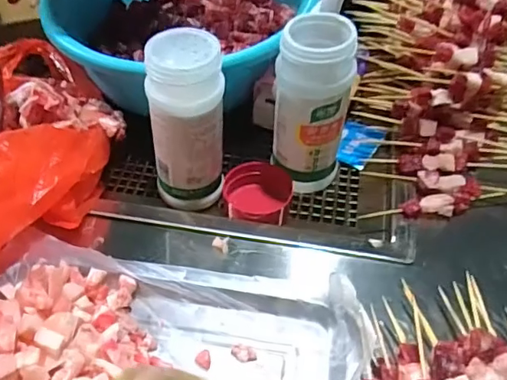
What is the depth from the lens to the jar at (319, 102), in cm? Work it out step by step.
Edges: (316, 12), (310, 193)
Actual size parallel to the image plane ~ 16.0 cm
Apparent size = sqrt((316 - 310)**2 + (193 - 12)**2) = 181 px
Focal length ~ 510 px
Distance from the camera = focal length * actual size / apparent size = 510 * 16.0 / 181 = 45.1 cm
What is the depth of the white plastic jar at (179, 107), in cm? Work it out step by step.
Edges: (184, 27), (184, 209)
Actual size parallel to the image plane ~ 16.1 cm
Apparent size = 209 - 27 = 182 px
Distance from the camera = focal length * actual size / apparent size = 510 * 16.1 / 182 = 45.1 cm
